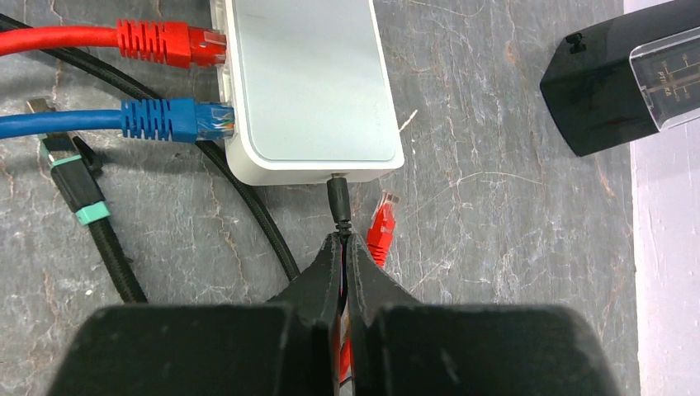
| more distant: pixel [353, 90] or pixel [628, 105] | pixel [628, 105] |
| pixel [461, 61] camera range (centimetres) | 26.2 |
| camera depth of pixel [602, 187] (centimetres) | 38.3 |
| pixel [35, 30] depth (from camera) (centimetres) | 10.7 |
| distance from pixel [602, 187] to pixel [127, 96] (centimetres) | 43.7 |
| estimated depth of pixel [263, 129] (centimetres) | 12.4 |
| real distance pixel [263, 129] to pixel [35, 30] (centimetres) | 7.3 |
